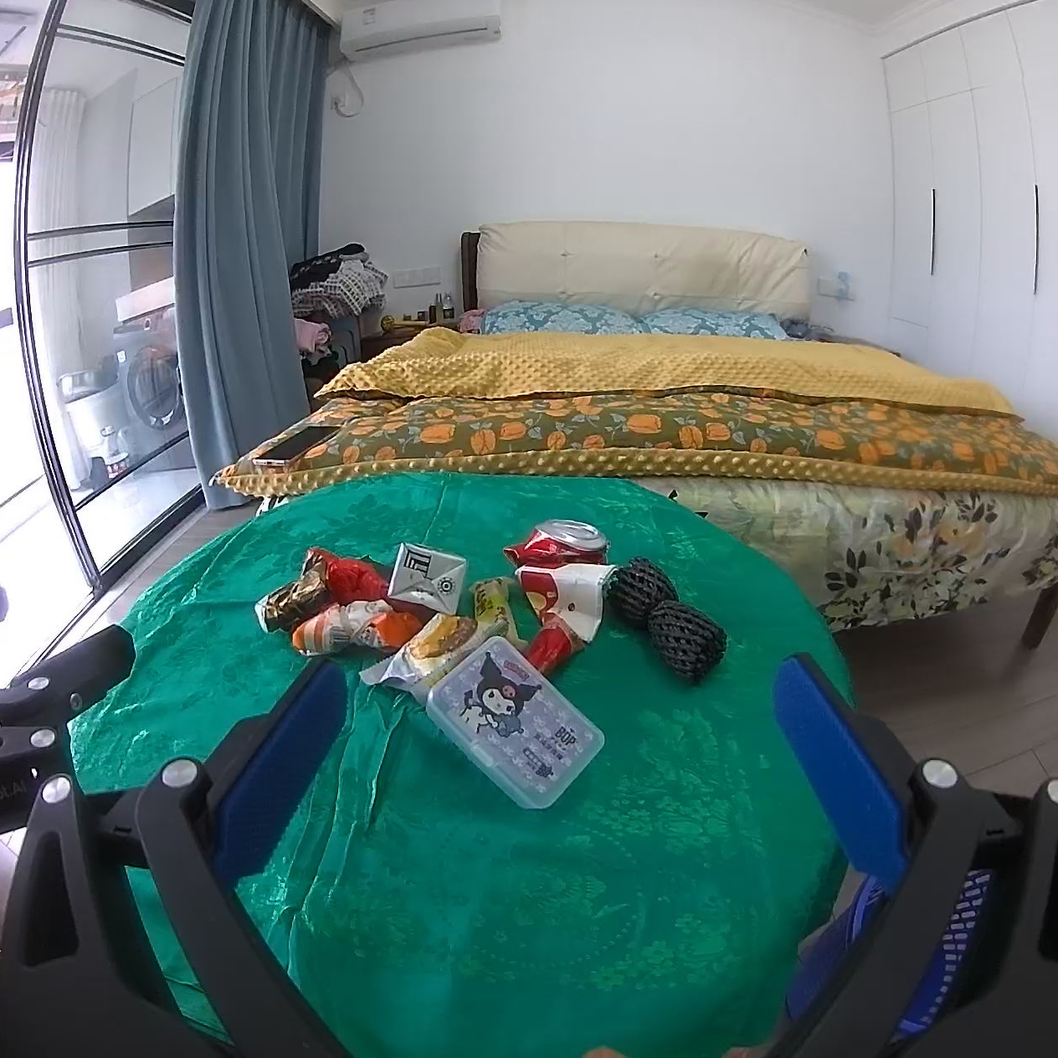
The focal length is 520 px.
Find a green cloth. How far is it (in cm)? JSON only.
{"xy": [639, 916], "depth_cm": 20.1}
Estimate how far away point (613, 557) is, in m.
0.508
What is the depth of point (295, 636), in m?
0.356
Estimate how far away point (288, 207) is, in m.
1.986
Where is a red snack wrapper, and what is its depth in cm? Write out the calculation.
Location: (559, 541)
Opposite edges: (521, 543), (607, 543)
Size in the image = 607 - 521 = 86 px
Real size: about 7.6 cm
Depth = focal length * real size / size in the image = 520 * 7.6 / 86 = 46.0 cm
